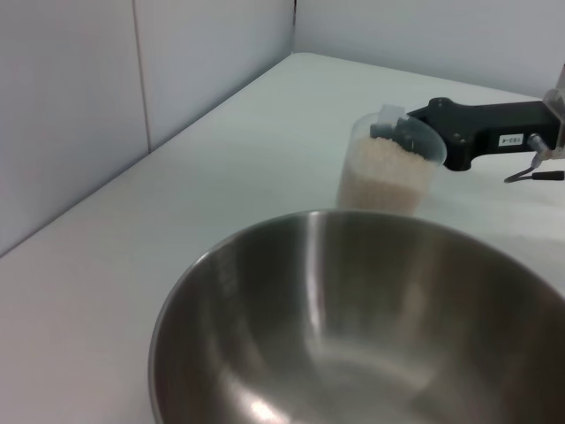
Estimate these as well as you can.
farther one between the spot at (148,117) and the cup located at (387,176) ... the spot at (148,117)
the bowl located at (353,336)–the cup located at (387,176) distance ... 13 centimetres
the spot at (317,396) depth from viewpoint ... 34 centimetres
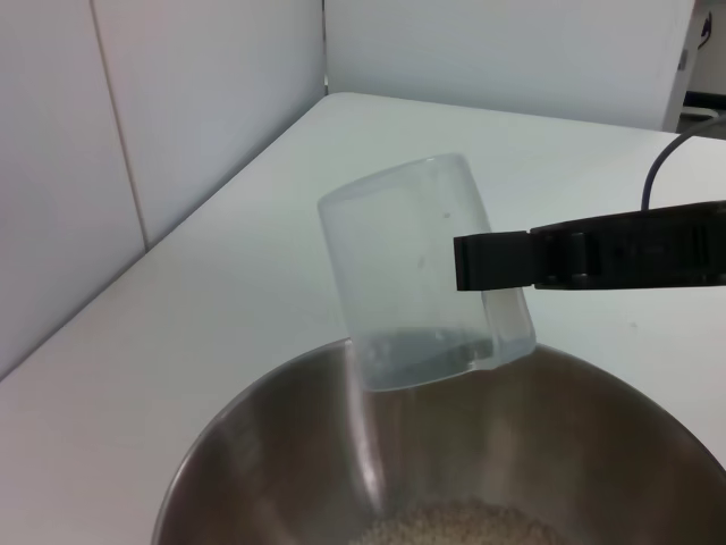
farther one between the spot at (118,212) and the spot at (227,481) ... the spot at (118,212)
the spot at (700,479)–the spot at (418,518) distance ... 13 centimetres
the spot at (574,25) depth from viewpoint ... 71 centimetres
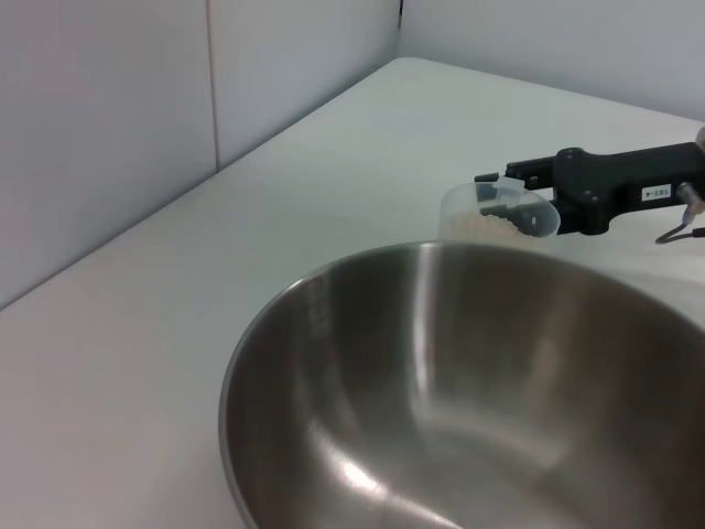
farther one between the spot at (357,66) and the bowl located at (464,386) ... the spot at (357,66)
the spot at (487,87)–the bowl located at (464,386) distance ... 49 centimetres
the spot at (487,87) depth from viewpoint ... 76 centimetres
